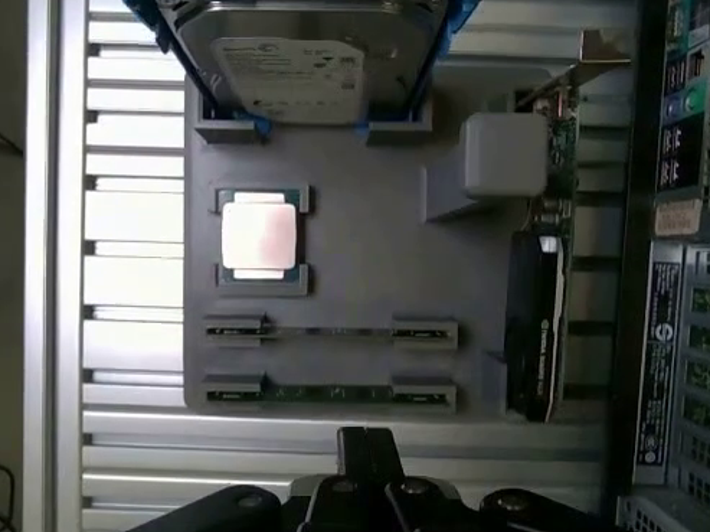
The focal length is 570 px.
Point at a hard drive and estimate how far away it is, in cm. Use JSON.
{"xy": [295, 68], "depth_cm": 24.0}
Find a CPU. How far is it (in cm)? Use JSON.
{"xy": [262, 234], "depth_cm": 32.4}
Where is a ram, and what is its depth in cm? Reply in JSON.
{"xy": [331, 394], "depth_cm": 34.1}
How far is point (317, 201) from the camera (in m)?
0.34
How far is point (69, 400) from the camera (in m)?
0.35
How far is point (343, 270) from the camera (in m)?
0.34
